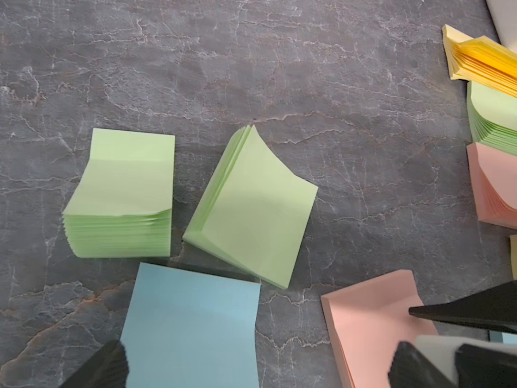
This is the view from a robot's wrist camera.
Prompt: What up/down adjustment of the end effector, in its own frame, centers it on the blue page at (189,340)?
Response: Down: 6.3 cm

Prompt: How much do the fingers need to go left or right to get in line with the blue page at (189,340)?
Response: Left: 3.6 cm

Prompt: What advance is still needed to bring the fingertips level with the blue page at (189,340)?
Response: 5.4 cm

